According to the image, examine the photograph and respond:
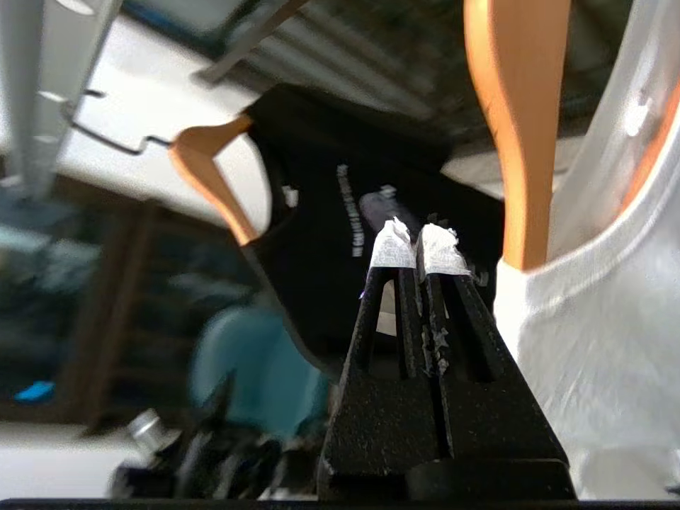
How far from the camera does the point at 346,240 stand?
593mm

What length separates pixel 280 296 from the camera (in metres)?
0.524

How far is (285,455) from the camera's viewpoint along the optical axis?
0.753m

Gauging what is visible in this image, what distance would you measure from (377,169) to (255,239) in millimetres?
215

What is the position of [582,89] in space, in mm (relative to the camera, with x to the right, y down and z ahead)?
(554, -379, 1001)

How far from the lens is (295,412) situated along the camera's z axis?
4.822 ft

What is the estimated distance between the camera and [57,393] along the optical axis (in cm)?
152.5

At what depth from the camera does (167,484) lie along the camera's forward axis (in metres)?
0.665

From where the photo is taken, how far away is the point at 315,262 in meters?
0.562

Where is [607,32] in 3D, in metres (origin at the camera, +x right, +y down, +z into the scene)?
(0.508, -0.423, 0.827)

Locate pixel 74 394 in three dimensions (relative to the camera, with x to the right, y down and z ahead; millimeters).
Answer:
(-865, 457, 1545)

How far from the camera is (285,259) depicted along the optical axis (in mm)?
545

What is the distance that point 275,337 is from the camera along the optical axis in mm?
1701
